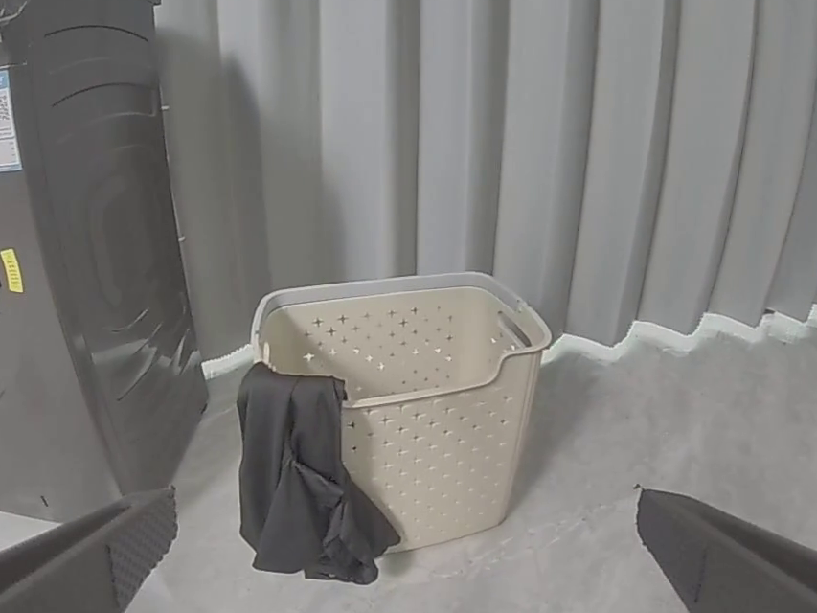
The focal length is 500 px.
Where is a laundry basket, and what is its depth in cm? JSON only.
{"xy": [436, 361], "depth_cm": 86.4}
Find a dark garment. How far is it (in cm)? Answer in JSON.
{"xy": [308, 519], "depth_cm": 55.2}
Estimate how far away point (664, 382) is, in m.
1.08
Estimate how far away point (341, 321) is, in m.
0.80
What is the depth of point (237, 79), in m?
0.98
